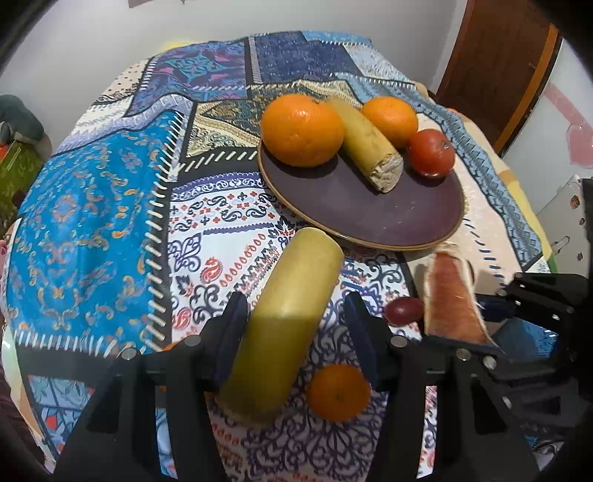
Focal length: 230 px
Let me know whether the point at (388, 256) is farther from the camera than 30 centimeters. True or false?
false
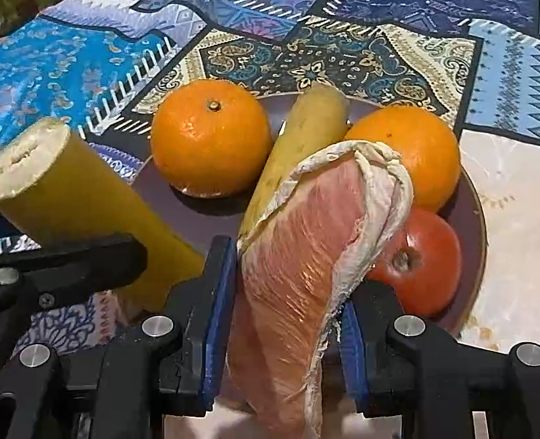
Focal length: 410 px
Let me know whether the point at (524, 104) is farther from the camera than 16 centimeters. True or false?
true
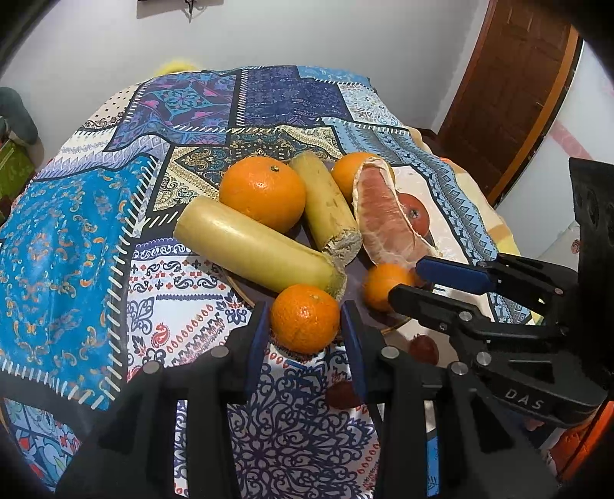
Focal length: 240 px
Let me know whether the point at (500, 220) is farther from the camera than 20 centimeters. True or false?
true
